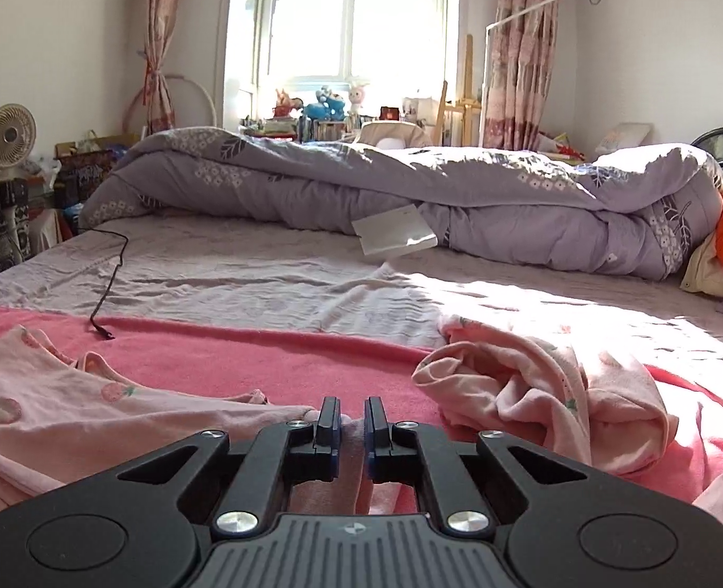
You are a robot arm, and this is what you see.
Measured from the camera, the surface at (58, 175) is 5 feet away.
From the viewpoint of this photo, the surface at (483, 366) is 1 foot away.
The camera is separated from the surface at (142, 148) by 3 feet.
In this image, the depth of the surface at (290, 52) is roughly 9 feet.
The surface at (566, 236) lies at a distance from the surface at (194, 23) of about 8 feet.
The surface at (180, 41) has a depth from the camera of 6 feet.
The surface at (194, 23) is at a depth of 6 feet.
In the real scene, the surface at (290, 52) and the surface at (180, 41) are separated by 3 feet, point to point.
